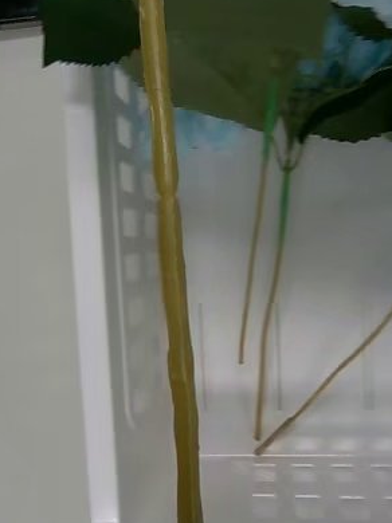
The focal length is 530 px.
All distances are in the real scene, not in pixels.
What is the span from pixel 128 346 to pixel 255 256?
115 millimetres

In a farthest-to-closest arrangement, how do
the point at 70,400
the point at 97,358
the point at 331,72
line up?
the point at 70,400 → the point at 331,72 → the point at 97,358

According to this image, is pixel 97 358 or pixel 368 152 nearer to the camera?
pixel 97 358

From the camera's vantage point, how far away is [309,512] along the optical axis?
11.18 inches

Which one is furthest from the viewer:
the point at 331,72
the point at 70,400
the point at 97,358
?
the point at 70,400

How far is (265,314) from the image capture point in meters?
0.354

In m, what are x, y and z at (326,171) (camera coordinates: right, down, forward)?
(0.084, -0.057, 0.350)

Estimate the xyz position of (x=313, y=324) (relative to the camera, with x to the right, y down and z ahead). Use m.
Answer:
(0.078, 0.042, 0.350)

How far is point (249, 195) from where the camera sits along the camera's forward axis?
0.356 metres

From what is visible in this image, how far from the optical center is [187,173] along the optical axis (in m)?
0.360

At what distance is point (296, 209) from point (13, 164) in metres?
0.204

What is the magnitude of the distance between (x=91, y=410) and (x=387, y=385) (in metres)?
0.197

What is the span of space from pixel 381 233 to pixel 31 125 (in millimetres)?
254

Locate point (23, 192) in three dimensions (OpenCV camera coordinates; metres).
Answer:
(-0.125, -0.050, 0.384)

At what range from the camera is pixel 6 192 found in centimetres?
38.6

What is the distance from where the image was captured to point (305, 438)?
350mm

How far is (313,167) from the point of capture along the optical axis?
35.1cm

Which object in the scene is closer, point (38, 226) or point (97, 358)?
point (97, 358)

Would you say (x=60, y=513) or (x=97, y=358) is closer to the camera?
(x=97, y=358)

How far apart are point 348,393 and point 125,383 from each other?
157mm

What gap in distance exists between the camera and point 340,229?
348 mm

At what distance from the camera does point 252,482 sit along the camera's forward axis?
12.60 inches
